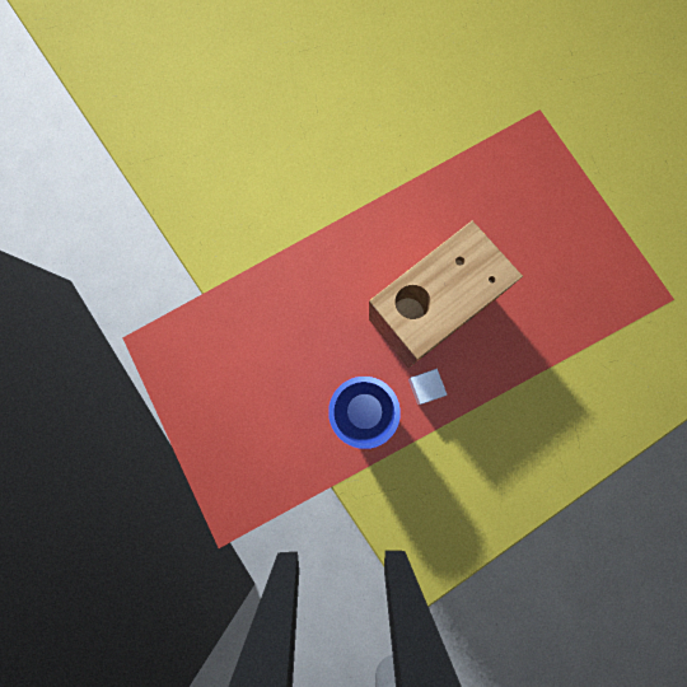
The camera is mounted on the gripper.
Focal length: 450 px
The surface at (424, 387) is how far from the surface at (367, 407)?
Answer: Roughly 5.3 centimeters
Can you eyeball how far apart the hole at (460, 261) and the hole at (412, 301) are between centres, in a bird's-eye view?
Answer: Roughly 4.5 centimeters
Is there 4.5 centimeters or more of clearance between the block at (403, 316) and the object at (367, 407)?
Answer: No
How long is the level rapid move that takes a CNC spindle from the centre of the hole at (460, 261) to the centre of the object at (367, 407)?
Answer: Roughly 12.9 centimeters
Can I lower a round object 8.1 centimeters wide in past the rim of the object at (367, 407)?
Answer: No
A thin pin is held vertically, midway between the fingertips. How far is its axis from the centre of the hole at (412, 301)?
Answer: Roughly 11.6 centimeters
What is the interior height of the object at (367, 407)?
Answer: Roughly 7.0 centimeters
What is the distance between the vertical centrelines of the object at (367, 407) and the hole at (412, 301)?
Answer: Roughly 8.6 centimeters
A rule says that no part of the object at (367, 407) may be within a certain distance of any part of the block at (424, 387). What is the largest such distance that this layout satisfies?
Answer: Roughly 2.2 centimeters
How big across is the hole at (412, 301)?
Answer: Roughly 2.6 centimeters
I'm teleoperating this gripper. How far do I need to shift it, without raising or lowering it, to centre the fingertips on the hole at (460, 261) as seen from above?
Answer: Roughly 15.7 centimeters
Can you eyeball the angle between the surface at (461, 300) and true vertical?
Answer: Roughly 90°
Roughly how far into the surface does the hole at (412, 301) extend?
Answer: Roughly 4.1 centimeters
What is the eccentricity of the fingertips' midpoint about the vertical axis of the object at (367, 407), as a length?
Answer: Roughly 3.1 centimeters
